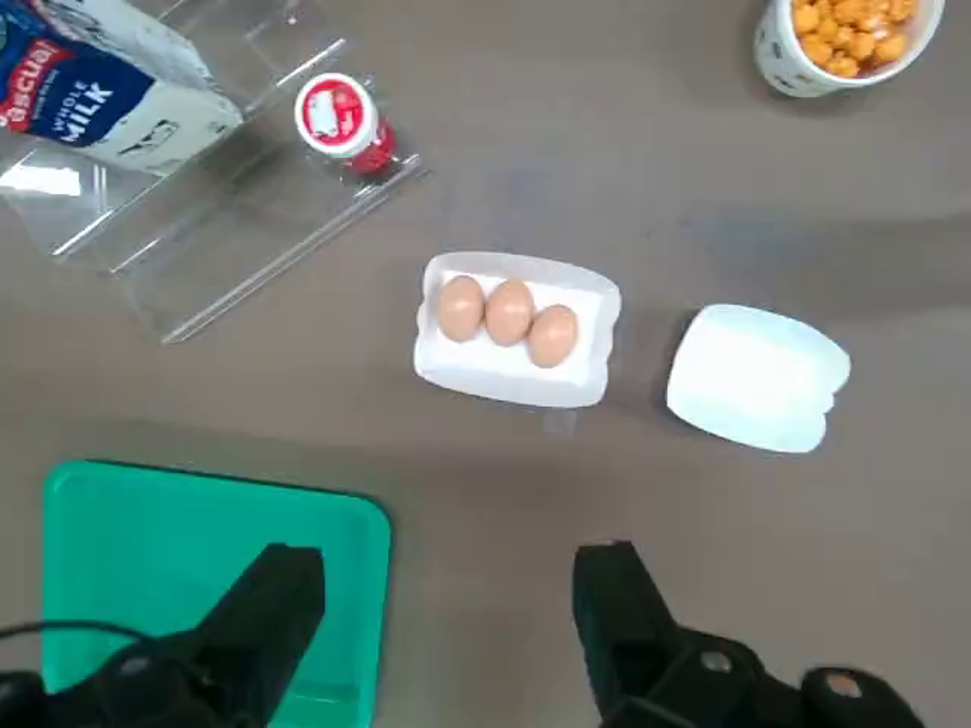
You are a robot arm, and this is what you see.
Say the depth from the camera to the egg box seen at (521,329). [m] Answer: ~0.516 meters.
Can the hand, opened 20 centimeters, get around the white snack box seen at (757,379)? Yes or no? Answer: Yes.
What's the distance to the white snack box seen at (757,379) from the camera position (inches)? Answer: ~20.8 inches.
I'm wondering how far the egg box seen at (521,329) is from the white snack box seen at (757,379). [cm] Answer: ~22.0 centimeters.
